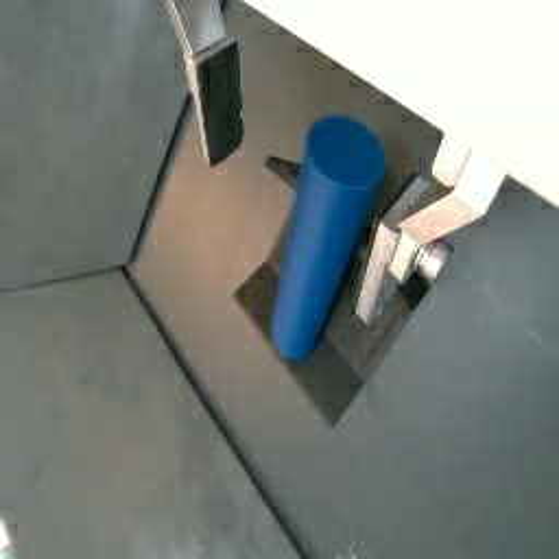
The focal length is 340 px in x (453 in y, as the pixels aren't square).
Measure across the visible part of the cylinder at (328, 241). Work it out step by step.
Physical size ≈ 3.6 cm
Opposite edges: (289, 229), (351, 249)
Size in the image = √((351 − 289)² + (249 − 229)²) = 65 px
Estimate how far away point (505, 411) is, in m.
0.235
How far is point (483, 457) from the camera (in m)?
0.245
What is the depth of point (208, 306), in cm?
37.1
